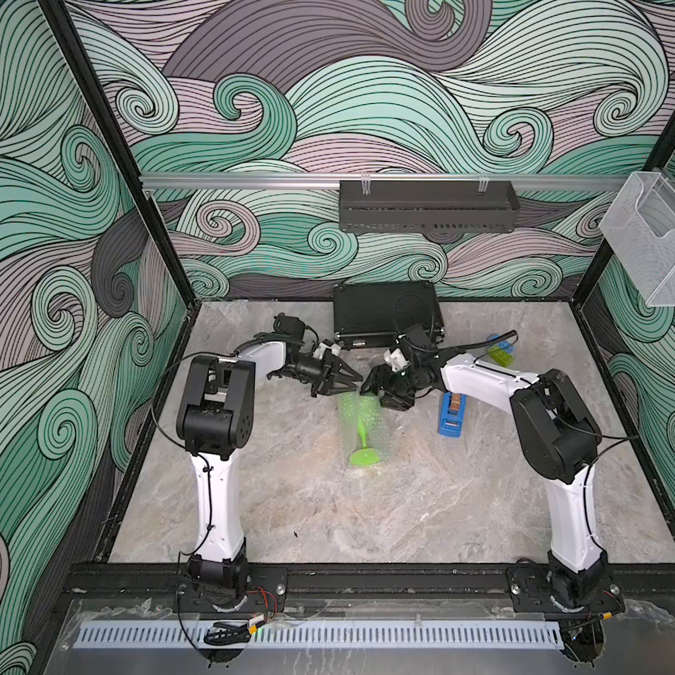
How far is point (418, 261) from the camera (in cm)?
119.3
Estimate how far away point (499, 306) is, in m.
1.234
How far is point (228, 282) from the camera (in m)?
1.238
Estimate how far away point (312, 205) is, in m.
1.043
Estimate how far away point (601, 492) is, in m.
0.872
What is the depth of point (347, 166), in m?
0.978
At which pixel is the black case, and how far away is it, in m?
(388, 323), 0.816 m
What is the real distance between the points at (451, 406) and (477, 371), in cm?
30.8
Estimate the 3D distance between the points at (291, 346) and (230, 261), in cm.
49.3
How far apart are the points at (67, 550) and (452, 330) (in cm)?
99.1
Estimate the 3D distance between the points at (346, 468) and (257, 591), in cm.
27.8
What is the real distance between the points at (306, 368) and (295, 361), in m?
0.048
